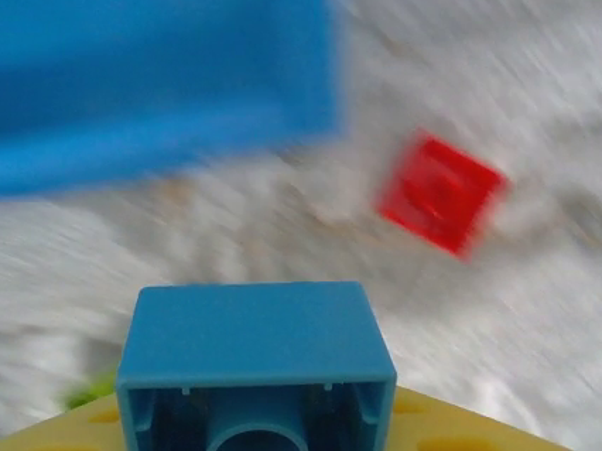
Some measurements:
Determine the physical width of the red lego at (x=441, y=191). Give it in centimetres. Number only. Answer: 3.4
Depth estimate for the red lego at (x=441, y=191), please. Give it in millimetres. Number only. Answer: 186
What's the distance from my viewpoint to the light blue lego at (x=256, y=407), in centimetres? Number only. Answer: 7.0
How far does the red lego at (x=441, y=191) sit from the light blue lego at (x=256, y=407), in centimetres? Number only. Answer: 13.6
